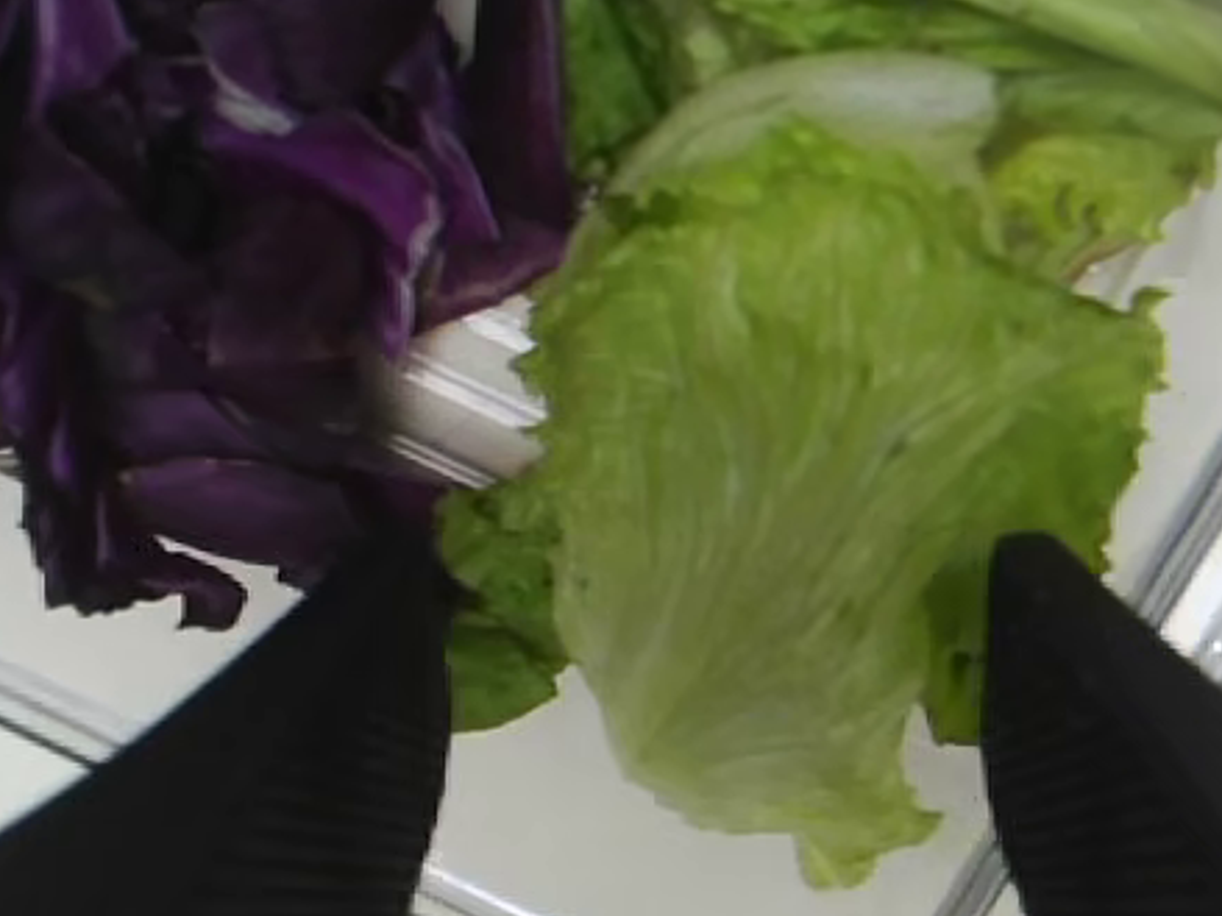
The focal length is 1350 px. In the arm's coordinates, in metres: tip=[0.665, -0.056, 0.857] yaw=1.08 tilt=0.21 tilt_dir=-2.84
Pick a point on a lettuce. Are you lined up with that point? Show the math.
Lettuce: at (822, 446)
Spot straight below the gripper: (751, 512)
Offset right in the picture ≈ 0.008 m
Offset up in the picture ≈ 0.008 m
Picture right, in the arm's axes = (cos(yaw), sin(yaw)) = (cos(1.08), sin(1.08)) = (0.471, 0.882)
Picture up, in the arm's axes = (-sin(yaw), cos(yaw)) = (-0.882, 0.471)
Move = offset right × picture right + offset up × picture up = 0.008 × (0.471, 0.882) + 0.008 × (-0.882, 0.471) = (-0.003, 0.011) m
New position = tip + move = (0.665, -0.056) + (-0.003, 0.011) = (0.662, -0.045) m
Distance to move = √((-0.003)² + 0.011²) = 0.011 m
Lined up (within 0.02 m)? 0.011 < 0.02, so yes
